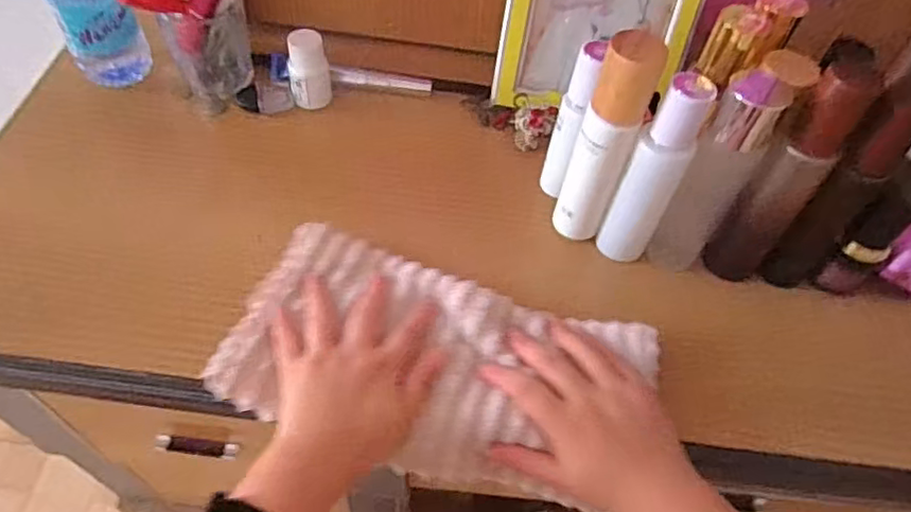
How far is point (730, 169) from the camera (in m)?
0.46
